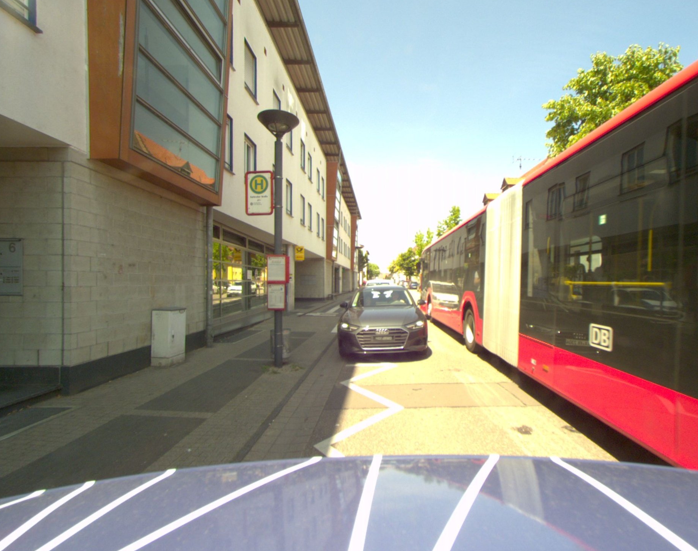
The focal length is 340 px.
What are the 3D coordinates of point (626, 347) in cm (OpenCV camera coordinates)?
(208, 54, 239)

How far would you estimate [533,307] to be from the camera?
13.3 ft

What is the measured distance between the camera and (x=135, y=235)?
19.4 ft

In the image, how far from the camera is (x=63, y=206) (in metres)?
4.68

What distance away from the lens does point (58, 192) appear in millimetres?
4641

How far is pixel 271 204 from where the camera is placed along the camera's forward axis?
6050 millimetres

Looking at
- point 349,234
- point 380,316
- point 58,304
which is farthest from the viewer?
point 349,234

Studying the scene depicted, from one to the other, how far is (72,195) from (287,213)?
10.8 m

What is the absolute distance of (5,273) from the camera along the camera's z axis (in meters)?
4.69

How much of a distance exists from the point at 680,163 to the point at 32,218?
6575mm

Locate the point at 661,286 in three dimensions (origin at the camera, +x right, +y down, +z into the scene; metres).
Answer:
(4.49, 0.15, 4.55)

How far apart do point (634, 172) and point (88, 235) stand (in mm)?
6207

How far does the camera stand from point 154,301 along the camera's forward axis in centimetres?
633

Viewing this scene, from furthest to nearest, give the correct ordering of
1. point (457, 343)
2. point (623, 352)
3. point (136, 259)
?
point (457, 343), point (136, 259), point (623, 352)

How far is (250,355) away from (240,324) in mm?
4287

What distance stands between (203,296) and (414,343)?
4684 millimetres

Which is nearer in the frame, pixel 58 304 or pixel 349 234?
pixel 58 304

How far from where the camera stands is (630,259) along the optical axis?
5.25 m

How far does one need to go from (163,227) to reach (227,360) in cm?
283

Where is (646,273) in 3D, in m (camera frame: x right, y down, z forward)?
(4.72, -0.03, 5.04)

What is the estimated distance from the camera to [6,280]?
15.4 feet

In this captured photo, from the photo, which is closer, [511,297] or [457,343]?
[511,297]

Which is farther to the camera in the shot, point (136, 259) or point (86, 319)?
point (136, 259)
